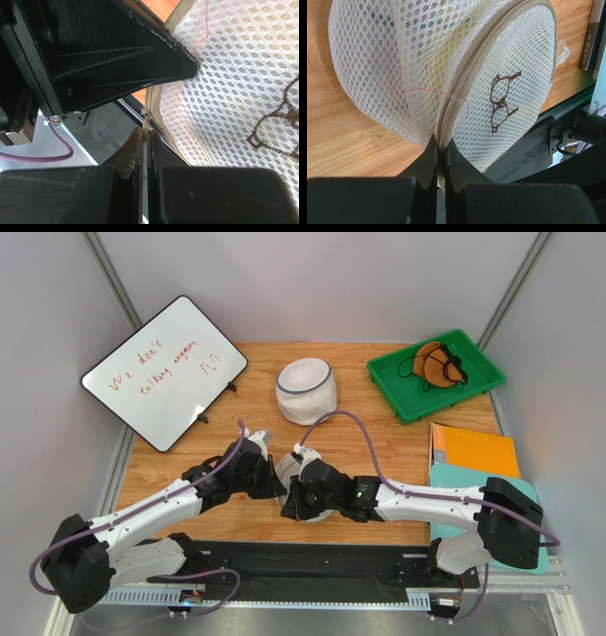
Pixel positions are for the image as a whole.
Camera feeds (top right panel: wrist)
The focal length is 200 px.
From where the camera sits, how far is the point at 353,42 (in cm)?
13.4

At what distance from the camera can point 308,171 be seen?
0.568ft

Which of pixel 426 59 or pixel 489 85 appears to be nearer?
pixel 426 59

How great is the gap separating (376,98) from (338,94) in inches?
2.06

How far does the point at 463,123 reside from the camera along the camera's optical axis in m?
0.150

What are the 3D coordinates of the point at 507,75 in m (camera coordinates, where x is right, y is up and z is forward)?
(0.040, 0.029, 0.165)

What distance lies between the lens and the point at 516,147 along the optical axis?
36.2cm

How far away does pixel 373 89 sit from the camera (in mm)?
144

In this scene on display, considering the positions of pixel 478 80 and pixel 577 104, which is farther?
pixel 577 104

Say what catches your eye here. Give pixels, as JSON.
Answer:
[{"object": "white mesh zip pouch", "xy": [390, 70]}]

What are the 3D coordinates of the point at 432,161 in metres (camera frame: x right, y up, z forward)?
(-0.011, -0.023, 0.094)

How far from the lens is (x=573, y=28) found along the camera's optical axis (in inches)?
14.44

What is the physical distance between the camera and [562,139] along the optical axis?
1.449ft

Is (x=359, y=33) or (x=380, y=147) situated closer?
(x=359, y=33)

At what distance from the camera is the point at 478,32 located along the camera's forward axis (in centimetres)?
11.2

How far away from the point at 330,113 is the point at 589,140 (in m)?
0.459

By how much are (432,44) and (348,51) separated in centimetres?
6.4

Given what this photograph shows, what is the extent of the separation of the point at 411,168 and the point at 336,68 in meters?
0.110
